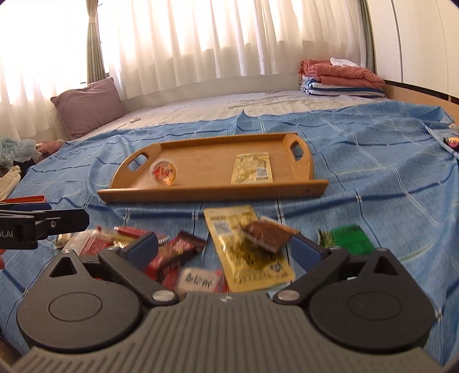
Input: in this photo, which way does the jelly cup have to slide to end up at the brown bar: right or left?
Output: Right.
Input: which direction does the jelly cup need to be dragged to reach the flat yellow packet @ (252, 168), right or left?
Output: Right.
Input: To get the green packet @ (348, 237) over to the mauve pillow @ (86, 106), would it have to move closer to the camera or farther from the camera?
Output: Farther.
Input: For reaching the mauve pillow @ (86, 106), does the green packet @ (348, 237) go up or down in the picture?
Output: Up.
Input: From the viewpoint of the camera, is the wooden tray @ (287, 191) to the right or left of the mauve pillow @ (86, 106)?
Output: Right.
Input: With respect to the green packet @ (348, 237), is the brown bar on the right or the left as seen in the photo?
Output: Left.
Input: is the jelly cup less than 10 cm across
Return a boolean.
Output: True
Input: The mauve pillow @ (86, 106) won't move. To reach it, does the wooden tray @ (287, 191) go up or down in the image?
Output: Up.
